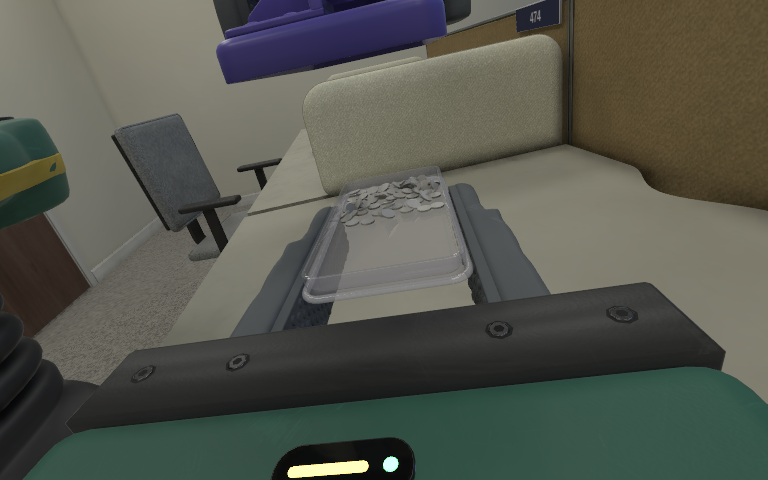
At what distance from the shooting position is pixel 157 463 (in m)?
0.06

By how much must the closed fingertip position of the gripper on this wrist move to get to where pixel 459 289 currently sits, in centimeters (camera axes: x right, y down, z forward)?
(8.1, 6.8, 24.6)

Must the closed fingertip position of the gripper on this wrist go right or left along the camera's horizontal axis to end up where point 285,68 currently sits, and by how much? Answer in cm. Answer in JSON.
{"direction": "left", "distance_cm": 2.8}

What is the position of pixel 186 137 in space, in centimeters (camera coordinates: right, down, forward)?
(-90.2, -46.8, 170.2)

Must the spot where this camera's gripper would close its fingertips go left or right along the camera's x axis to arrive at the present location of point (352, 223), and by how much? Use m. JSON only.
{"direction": "left", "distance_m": 0.019}

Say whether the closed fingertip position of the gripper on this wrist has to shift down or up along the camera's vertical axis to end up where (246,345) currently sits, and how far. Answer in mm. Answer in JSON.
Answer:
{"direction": "down", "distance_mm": 33}

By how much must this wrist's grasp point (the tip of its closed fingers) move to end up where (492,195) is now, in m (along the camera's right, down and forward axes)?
(0.187, -0.068, 0.479)

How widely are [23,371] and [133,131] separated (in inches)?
51.85

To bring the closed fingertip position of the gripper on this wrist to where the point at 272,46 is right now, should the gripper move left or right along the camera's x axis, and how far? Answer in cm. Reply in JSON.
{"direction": "left", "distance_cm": 3.0}

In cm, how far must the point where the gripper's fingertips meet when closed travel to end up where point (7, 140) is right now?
35.7

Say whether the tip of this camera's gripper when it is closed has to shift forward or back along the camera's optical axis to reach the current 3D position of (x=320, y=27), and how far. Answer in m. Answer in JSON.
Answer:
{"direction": "back", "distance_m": 0.107}

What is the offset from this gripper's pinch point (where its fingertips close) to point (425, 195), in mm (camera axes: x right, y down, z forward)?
(12, -9, -21)

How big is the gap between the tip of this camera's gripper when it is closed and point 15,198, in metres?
0.38

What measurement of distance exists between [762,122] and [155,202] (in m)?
1.68

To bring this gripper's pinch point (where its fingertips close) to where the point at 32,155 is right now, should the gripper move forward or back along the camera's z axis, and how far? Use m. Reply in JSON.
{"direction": "forward", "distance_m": 0.167}

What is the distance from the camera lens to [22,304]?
209.8 cm

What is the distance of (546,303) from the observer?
0.07 metres

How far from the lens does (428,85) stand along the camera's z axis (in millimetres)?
765

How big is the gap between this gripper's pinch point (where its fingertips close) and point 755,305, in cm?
35.1

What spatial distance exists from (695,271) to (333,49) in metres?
0.45
